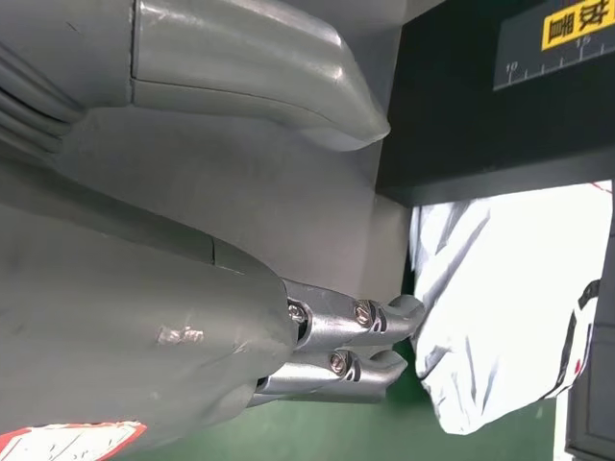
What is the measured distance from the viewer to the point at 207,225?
9.54 inches

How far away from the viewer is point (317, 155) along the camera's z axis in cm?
28.9

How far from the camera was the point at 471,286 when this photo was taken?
325 mm

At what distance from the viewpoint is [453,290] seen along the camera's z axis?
32.6 centimetres
